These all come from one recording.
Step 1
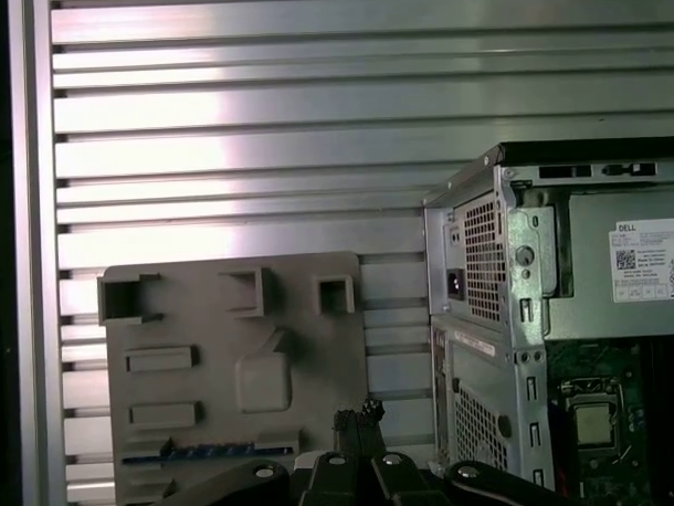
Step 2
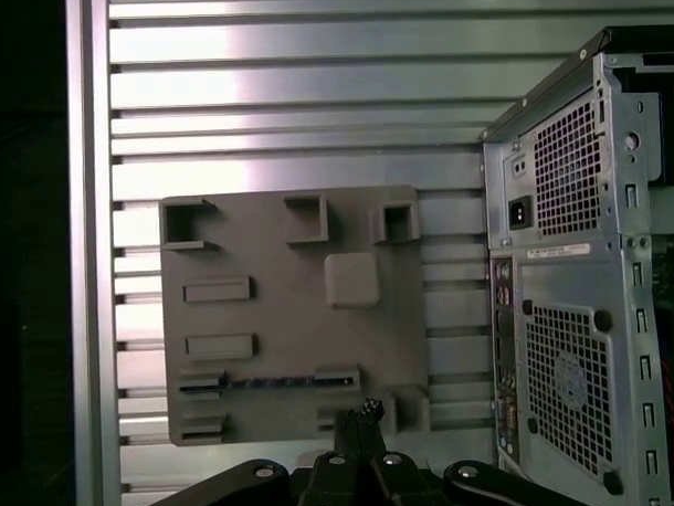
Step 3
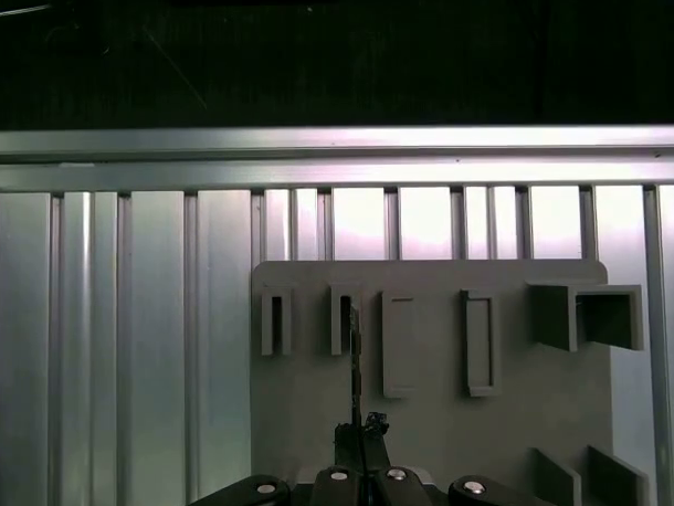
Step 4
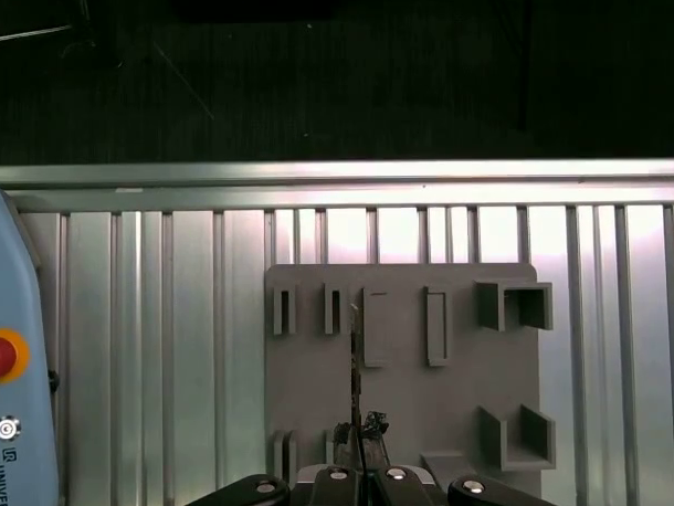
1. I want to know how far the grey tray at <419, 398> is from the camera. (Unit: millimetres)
330
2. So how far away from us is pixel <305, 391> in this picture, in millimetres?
328
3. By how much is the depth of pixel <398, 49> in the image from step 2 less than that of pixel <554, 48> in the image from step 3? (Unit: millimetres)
731
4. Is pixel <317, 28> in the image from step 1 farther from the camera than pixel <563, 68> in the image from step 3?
no
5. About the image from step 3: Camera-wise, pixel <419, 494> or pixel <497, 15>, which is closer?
pixel <419, 494>
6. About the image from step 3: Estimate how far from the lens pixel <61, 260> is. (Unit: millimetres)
251
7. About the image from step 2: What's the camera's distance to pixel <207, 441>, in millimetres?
336
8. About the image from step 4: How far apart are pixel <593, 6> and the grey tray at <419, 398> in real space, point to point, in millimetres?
1353
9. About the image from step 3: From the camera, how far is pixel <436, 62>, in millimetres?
1104
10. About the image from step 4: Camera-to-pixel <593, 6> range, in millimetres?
1214
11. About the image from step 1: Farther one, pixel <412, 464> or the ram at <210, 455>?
ram at <210, 455>
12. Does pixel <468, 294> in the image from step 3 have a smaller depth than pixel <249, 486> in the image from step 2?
no
